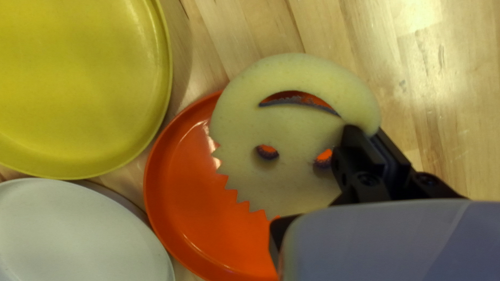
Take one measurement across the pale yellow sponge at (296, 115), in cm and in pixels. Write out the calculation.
Physical size: about 9.6 cm
Edges: (246, 200), (329, 61)
Size in pixels = sqrt((329 - 246)^2 + (200 - 61)^2) = 162 px
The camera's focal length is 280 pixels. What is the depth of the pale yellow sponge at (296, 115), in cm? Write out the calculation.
Depth = focal length * physical size / size in pixels = 280 * 9.6 / 162 = 16.6 cm
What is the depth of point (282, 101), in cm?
14.8
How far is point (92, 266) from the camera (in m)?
0.352
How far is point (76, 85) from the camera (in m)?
0.258
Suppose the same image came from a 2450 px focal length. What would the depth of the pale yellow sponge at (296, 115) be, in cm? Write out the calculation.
Depth = focal length * physical size / size in pixels = 2450 * 9.6 / 162 = 145.2 cm
